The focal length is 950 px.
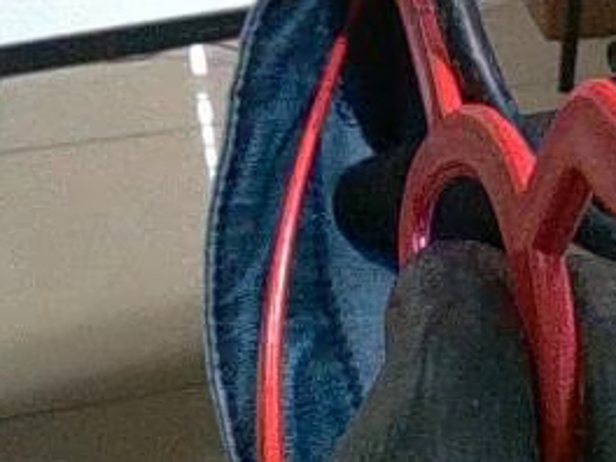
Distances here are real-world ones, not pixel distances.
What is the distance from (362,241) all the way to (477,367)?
0.477ft

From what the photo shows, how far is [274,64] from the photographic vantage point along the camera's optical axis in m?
0.22

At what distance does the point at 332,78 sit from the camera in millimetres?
220

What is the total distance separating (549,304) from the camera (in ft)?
0.24

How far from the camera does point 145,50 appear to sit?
42.3cm

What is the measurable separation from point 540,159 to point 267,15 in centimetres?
14.7

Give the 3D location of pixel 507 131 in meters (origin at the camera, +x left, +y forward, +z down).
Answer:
(-0.020, 0.090, -0.010)

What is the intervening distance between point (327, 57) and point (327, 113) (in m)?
0.01

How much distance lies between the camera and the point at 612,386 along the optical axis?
6.6cm

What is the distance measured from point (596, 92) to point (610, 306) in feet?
0.06

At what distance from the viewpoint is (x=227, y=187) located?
0.713 ft

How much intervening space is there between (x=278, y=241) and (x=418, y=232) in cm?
7.6

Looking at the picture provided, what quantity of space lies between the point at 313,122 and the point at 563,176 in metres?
0.15

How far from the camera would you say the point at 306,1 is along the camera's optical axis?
0.21 meters

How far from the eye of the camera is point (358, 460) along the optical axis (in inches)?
2.53

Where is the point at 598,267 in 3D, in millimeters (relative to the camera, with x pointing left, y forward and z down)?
(-25, 77, 3)

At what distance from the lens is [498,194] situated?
0.09m

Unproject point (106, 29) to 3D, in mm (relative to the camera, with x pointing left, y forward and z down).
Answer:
(86, 419, -87)
